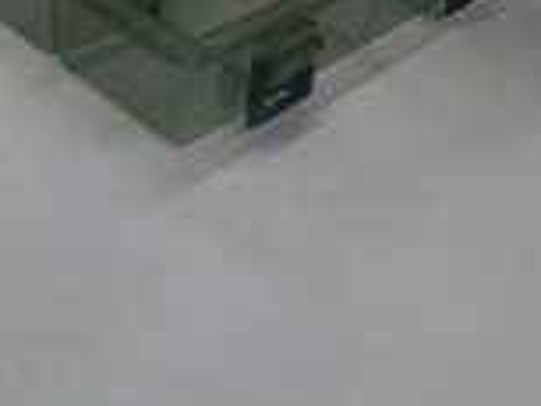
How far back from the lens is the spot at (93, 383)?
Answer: 0.175 m
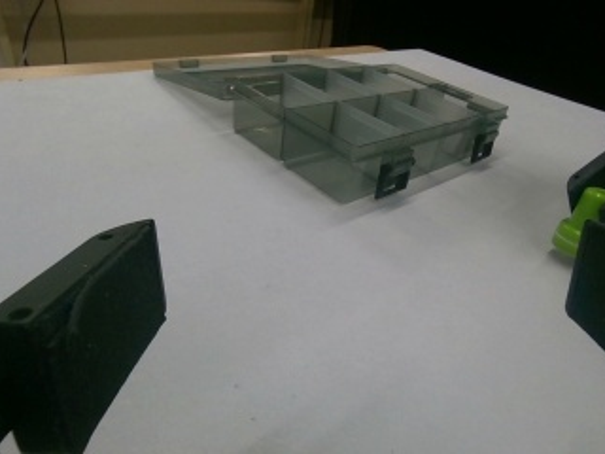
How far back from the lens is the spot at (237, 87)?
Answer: 0.300 m
